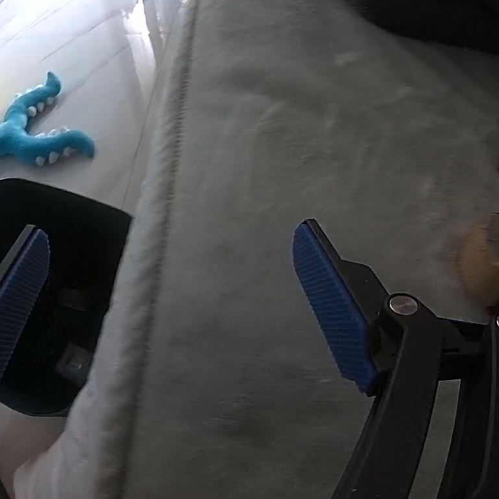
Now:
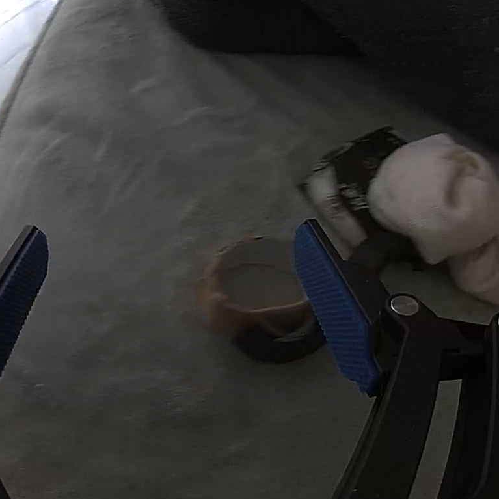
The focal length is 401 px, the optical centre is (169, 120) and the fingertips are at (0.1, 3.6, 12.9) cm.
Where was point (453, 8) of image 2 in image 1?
out of view
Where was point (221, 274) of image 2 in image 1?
[483, 245]
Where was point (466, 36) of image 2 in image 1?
out of view
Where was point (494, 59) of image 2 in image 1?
out of view
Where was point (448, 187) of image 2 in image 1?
out of view
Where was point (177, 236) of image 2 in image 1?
[426, 211]
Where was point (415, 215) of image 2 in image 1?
out of view
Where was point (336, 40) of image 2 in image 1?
out of view
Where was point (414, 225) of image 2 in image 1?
out of view
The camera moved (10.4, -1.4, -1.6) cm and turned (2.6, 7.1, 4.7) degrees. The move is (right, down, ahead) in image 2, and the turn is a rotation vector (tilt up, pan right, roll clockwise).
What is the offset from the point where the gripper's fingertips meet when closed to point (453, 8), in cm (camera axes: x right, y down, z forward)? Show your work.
Same point in image 1: out of view, so can't triangulate
Depth by eye ~ 19.6 cm
Right of the camera ~ 17.6 cm
Down from the camera ~ -6.9 cm
From the fingertips = (right, down, depth) - fingertips = (17.6, -6.9, 19.6) - (0.1, 3.6, 12.9) = (17.5, -10.5, 6.7) cm
If I closed now, would that point be between the fingertips? no
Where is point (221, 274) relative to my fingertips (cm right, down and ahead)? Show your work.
Same point in image 1: (483, 245)
Lens distortion: too large to triangulate
Depth by eye ~ 15.8 cm
Right of the camera ~ 2.2 cm
Down from the camera ~ 6.5 cm
From the fingertips = (right, down, depth) - fingertips = (2.2, 6.5, 15.8) - (0.1, 3.6, 12.9) = (2.1, 2.9, 2.9) cm
If I closed now, would that point be between the fingertips? no
